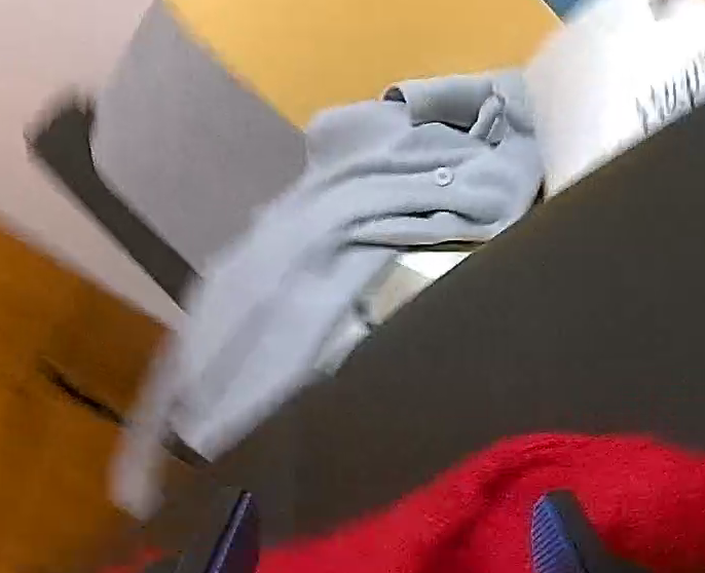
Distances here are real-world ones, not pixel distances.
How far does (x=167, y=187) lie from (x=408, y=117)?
1.676 feet

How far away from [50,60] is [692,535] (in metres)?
1.38

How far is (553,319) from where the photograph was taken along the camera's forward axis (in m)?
0.28

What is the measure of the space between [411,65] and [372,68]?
0.05 m

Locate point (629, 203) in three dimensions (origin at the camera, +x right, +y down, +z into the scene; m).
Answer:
(0.129, -0.040, 0.275)

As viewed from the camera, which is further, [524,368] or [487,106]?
[487,106]

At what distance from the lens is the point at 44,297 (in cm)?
144.6

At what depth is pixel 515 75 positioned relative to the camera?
27.80 inches

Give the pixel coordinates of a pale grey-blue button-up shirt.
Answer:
(371, 219)

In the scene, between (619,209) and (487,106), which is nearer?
(619,209)

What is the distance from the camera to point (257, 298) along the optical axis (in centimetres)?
80.1

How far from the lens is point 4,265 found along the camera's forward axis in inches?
55.66

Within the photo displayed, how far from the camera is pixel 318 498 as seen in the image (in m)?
0.35

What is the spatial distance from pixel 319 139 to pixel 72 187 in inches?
25.49

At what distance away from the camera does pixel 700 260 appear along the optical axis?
219 millimetres

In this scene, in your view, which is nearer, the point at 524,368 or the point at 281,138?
the point at 524,368

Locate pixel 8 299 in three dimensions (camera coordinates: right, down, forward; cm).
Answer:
(-83.4, 1.8, 137.4)

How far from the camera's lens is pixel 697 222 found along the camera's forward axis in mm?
231
